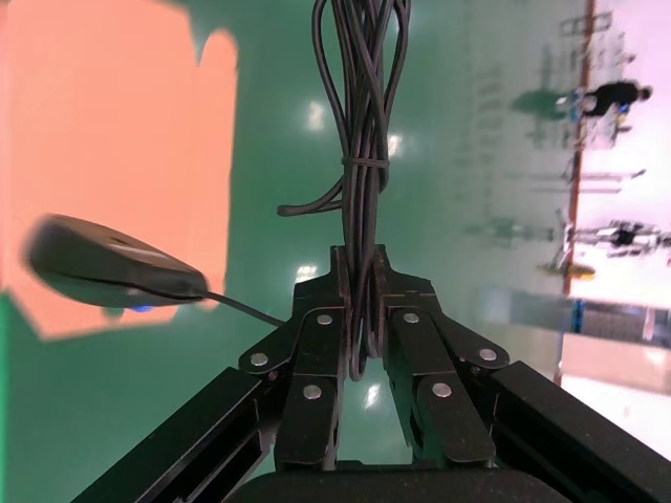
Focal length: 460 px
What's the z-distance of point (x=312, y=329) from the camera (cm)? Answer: Approx. 11.2 cm
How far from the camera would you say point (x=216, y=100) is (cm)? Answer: Approx. 56.3 cm
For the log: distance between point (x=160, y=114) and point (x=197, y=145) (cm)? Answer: Approx. 5.7 cm
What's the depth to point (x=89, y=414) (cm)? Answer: Approx. 47.1 cm
